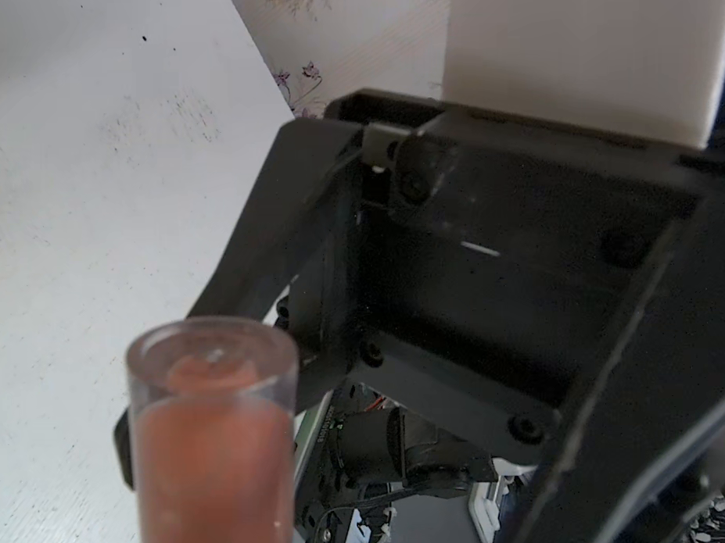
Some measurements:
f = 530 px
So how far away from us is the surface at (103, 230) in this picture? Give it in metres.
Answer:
0.335 m
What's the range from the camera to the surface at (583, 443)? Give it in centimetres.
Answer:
8.5 cm
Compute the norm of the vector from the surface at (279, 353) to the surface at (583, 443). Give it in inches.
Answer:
1.9 in
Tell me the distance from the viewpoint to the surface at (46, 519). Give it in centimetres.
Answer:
24.7 cm
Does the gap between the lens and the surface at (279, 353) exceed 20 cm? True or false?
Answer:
false
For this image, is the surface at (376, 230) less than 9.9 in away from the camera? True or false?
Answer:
true
